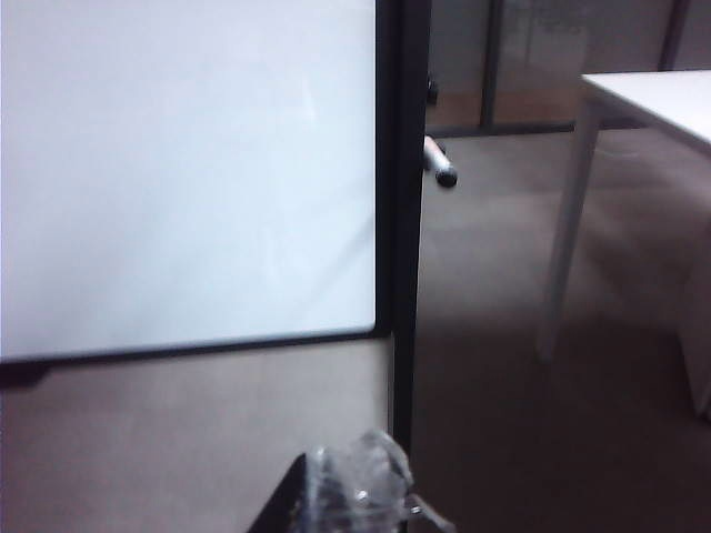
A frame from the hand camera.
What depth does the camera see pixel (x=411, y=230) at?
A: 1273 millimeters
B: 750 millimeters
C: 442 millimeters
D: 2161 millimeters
C
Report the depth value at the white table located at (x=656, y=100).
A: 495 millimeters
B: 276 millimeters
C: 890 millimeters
C
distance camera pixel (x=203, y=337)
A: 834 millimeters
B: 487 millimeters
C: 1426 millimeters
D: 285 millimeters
B
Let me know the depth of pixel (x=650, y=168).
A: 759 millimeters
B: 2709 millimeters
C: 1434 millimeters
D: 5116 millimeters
B
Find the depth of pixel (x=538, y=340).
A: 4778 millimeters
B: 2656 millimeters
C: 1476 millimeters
C
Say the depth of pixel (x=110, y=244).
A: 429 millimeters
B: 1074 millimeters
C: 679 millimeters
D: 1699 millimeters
A
